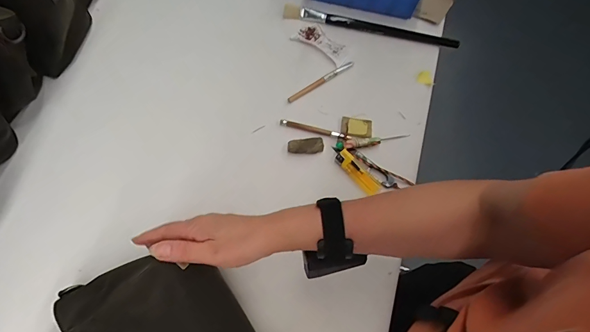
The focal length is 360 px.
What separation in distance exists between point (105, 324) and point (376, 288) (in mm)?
321

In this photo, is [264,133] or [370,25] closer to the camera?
[264,133]

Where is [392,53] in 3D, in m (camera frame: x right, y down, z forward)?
(0.162, -0.187, 0.596)

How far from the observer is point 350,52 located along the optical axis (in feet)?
1.937

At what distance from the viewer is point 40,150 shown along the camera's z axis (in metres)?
0.517

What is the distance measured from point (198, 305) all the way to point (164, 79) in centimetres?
36.8

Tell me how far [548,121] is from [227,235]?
52.6cm

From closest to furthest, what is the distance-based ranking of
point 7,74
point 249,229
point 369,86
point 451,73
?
point 249,229
point 7,74
point 369,86
point 451,73

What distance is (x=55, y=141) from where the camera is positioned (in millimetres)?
523

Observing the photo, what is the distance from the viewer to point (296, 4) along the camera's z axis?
625 mm

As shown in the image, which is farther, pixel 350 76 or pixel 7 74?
pixel 350 76

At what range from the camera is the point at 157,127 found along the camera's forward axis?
545 millimetres

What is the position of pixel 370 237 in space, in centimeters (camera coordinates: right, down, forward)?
(7.3, 7.0, 35.0)

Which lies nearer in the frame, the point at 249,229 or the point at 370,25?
the point at 249,229

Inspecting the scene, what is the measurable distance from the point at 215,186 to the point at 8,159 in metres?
0.290

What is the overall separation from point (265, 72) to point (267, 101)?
0.171 feet

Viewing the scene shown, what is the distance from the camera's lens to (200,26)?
0.630 m

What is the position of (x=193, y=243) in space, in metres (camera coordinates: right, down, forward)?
(-0.100, 0.076, 0.352)

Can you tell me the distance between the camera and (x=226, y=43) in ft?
2.000

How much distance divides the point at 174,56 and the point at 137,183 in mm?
221

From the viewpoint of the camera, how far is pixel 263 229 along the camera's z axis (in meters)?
0.357

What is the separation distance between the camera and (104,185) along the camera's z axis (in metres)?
0.510

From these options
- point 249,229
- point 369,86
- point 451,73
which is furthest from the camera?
point 451,73
